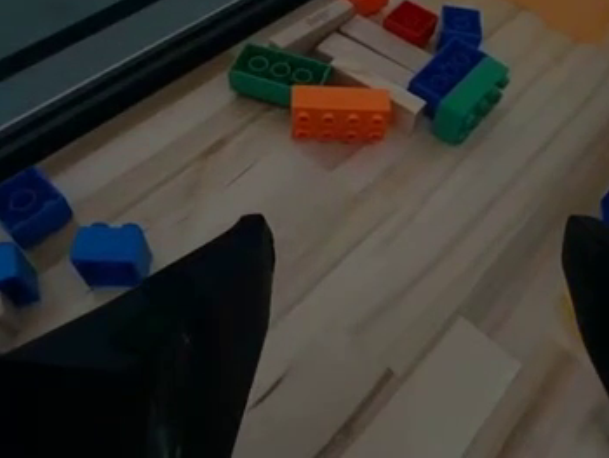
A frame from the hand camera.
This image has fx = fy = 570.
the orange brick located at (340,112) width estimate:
3.5 centimetres
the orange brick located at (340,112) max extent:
6.5 centimetres
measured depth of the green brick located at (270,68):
40.1 centimetres
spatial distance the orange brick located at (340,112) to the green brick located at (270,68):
7.3 centimetres
